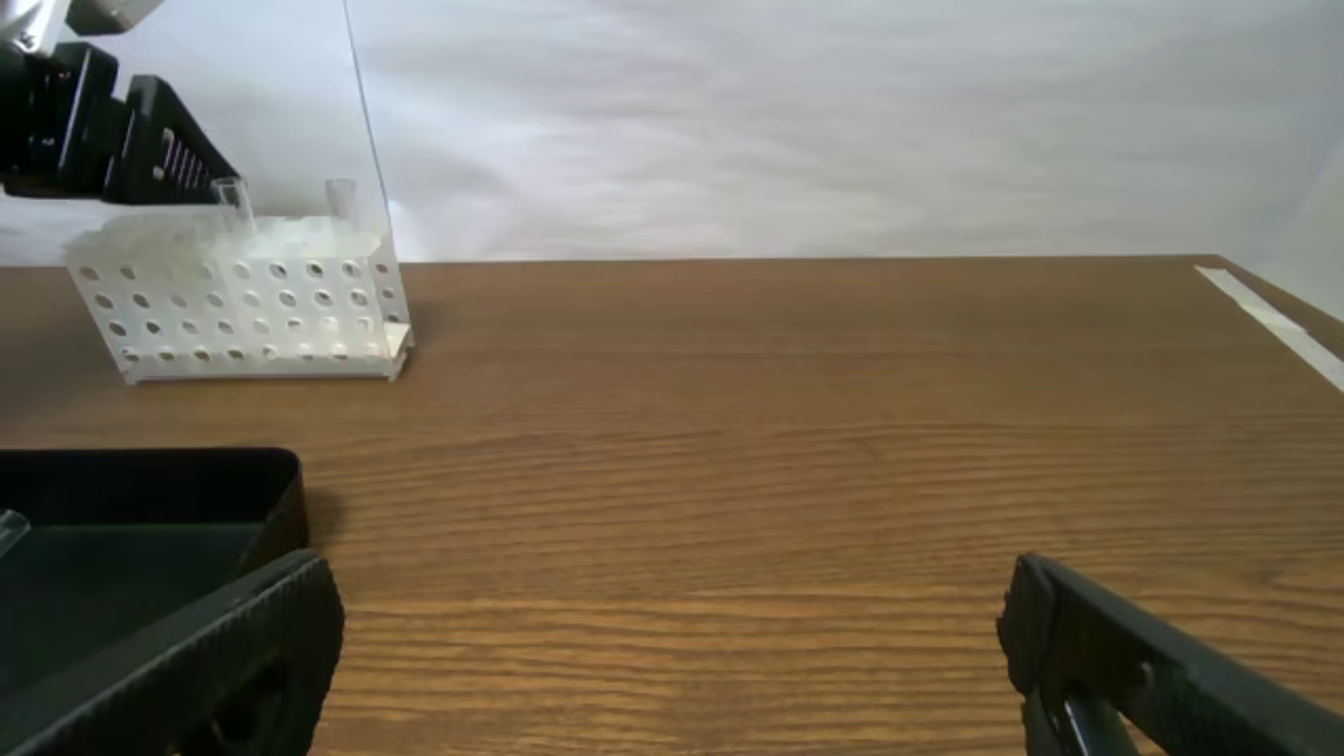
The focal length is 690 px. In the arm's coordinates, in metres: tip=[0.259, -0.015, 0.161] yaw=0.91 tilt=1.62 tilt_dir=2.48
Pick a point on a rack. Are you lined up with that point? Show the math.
Rack: pixel (240, 318)
Spot straight below the gripper: below the image
Offset right in the image ~ -0.290 m
Offset up in the image ~ 0.301 m
Image right, in the arm's axes = (cos(yaw), sin(yaw)) = (cos(0.91), sin(0.91)) = (0.614, 0.790)
Image up, in the arm's axes = (-sin(yaw), cos(yaw)) = (-0.790, 0.614)
Move = offset right * image right + offset up * image up = -0.290 * (0.614, 0.790) + 0.301 * (-0.790, 0.614) = (-0.416, -0.044) m
Target = tip + move = (0.259, -0.015) + (-0.416, -0.044) = (-0.157, -0.059) m
Length of the move = sqrt((-0.416)**2 + (-0.044)**2) = 0.418 m
Lined up (within 0.02 m)? 0.418 >= 0.02, so no
